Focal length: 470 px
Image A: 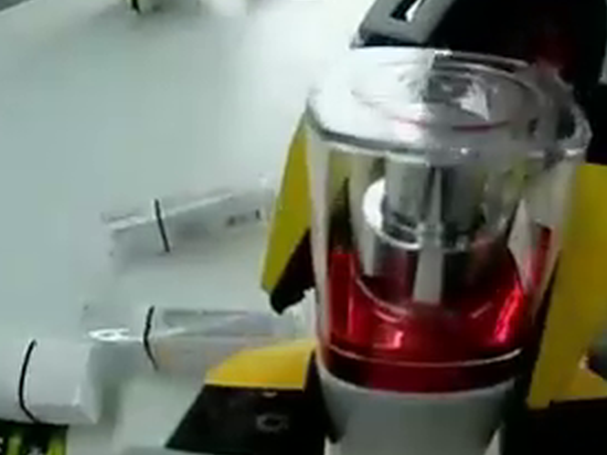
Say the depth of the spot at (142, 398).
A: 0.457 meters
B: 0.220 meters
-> B
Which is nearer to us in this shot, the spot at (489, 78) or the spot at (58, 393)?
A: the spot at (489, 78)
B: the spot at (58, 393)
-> A
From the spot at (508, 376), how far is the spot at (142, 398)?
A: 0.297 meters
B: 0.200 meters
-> B
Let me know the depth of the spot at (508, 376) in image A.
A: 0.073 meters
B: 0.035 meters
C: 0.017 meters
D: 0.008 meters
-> A
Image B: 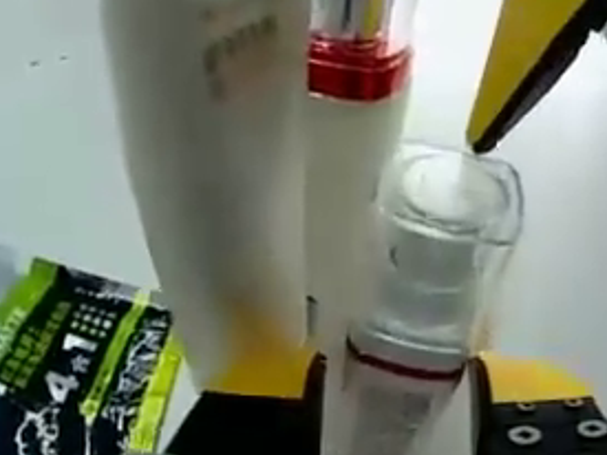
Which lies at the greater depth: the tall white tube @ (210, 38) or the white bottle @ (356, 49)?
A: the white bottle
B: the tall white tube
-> A
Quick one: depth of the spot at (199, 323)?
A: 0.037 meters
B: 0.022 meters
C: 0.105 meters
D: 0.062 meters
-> C
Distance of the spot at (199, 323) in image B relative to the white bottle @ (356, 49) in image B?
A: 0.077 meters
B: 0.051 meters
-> A
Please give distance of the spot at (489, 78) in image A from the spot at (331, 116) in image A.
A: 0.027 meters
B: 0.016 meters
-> A
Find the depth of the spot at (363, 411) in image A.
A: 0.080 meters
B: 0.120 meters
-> A
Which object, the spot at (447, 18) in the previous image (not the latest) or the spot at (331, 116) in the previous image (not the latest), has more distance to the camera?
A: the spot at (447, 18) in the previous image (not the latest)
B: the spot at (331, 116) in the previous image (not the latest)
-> A
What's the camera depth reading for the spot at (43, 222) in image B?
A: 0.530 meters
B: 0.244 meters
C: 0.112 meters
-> B
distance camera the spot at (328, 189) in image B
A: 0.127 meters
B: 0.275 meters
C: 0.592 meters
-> A
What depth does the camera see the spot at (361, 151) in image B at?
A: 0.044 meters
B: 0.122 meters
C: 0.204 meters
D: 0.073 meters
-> B
